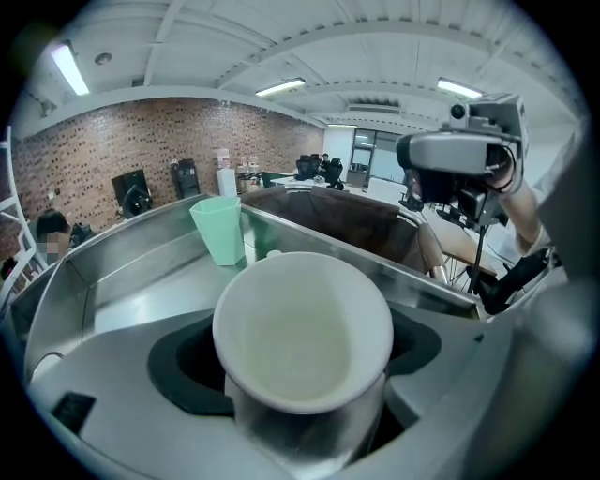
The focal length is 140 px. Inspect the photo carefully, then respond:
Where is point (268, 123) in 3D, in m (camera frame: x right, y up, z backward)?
(-0.925, 3.244, -3.305)

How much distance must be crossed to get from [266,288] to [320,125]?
6912mm

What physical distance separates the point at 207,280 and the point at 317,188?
0.407 m

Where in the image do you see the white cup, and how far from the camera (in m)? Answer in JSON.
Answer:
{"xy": [302, 323], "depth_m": 0.088}

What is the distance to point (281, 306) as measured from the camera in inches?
3.60

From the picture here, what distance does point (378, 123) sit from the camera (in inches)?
169.42

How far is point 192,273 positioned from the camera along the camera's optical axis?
18.2 centimetres

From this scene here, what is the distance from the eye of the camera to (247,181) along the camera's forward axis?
124.87 inches

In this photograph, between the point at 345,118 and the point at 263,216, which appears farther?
the point at 345,118

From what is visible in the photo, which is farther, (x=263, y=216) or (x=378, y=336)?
(x=263, y=216)

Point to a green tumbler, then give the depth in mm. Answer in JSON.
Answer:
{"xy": [220, 231], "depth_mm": 164}

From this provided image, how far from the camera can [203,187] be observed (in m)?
2.638

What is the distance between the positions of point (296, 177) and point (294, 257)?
254.2cm

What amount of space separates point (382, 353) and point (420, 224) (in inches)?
13.40

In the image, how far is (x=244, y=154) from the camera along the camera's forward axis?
3144mm

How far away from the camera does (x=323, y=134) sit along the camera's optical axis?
559.0 cm

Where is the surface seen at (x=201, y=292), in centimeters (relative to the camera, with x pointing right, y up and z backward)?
(-13.3, -7.3, -15.7)

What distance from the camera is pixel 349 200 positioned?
410 millimetres

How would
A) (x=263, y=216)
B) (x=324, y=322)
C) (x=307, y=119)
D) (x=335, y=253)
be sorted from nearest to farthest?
(x=324, y=322) < (x=335, y=253) < (x=263, y=216) < (x=307, y=119)
